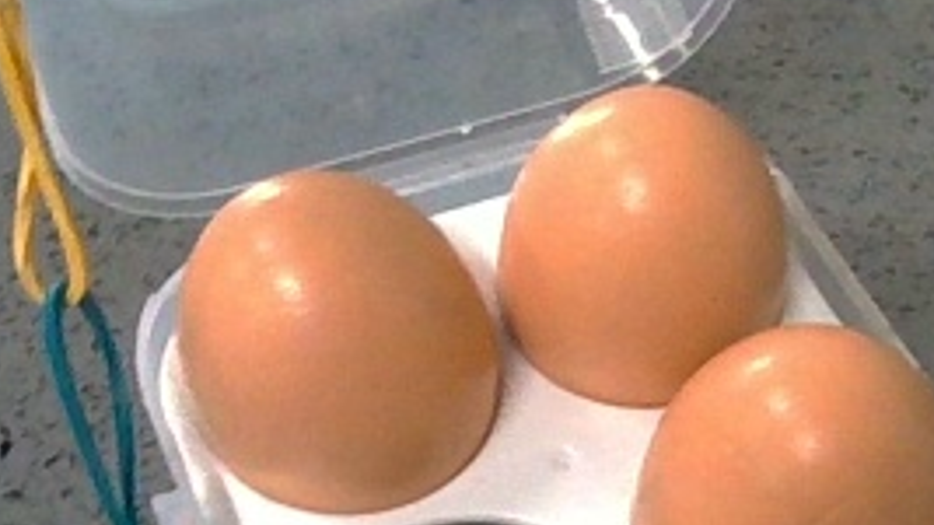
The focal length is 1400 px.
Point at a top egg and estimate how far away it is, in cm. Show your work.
Pixel: (341, 334)
Edges: (339, 176), (339, 512)
Size in pixels = 512 − 176 = 336 px
Actual size ≈ 4.3 cm
Distance = focal length × actual size / size in pixels = 1400 × 4.3 / 336 = 17.9 cm
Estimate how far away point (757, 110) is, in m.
0.287
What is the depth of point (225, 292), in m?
0.171
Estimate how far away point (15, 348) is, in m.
0.231
